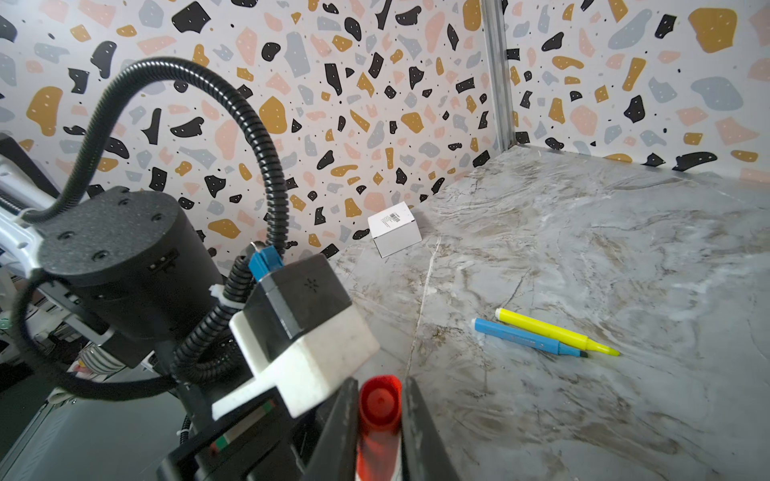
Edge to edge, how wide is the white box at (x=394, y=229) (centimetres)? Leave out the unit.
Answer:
8.9
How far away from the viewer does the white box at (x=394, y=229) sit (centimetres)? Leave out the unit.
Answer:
53.2
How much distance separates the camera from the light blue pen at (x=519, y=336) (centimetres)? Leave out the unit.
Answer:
32.0
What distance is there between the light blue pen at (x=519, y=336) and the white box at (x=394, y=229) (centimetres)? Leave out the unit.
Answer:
28.2
